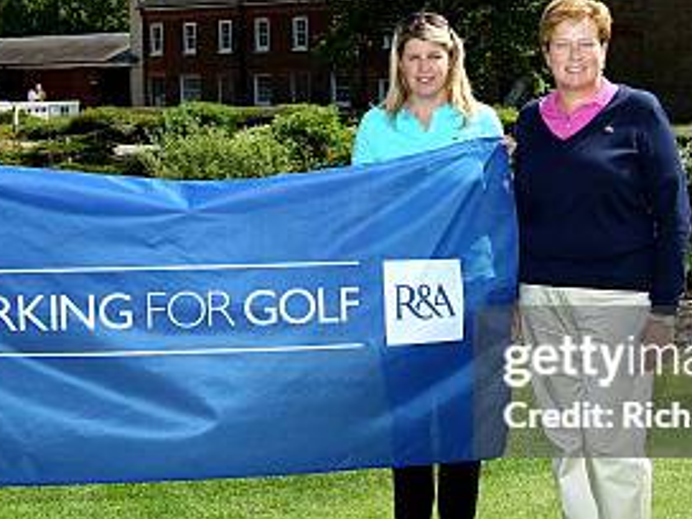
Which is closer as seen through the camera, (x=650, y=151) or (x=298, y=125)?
(x=650, y=151)

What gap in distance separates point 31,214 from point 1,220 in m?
0.13

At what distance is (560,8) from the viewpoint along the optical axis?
5.53 metres

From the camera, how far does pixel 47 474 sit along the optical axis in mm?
5856

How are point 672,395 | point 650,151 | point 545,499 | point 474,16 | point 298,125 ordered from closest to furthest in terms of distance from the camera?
point 650,151, point 545,499, point 672,395, point 298,125, point 474,16

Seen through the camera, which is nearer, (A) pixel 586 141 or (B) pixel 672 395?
(A) pixel 586 141

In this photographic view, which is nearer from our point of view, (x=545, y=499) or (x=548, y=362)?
(x=548, y=362)

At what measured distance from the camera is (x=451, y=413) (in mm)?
6078

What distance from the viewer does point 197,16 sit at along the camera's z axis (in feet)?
236

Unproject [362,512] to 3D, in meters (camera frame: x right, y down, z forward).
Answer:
(0.08, 1.30, 7.12)

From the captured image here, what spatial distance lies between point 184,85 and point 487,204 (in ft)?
226

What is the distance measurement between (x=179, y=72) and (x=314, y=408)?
6880 cm

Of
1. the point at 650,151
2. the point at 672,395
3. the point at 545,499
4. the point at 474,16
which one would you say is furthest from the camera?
the point at 474,16

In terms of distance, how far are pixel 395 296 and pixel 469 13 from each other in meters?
40.1

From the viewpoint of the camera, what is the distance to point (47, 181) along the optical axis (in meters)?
5.88

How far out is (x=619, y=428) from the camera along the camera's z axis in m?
5.60

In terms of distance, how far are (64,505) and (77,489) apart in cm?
29

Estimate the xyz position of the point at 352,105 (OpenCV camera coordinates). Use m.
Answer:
(0.27, -6.58, 58.58)

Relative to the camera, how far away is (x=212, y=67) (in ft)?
236

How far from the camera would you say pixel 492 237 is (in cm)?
603

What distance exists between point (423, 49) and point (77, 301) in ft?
6.06

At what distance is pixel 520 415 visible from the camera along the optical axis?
22.4 feet

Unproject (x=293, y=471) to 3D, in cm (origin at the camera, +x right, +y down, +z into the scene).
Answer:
(-23, 93, 605)
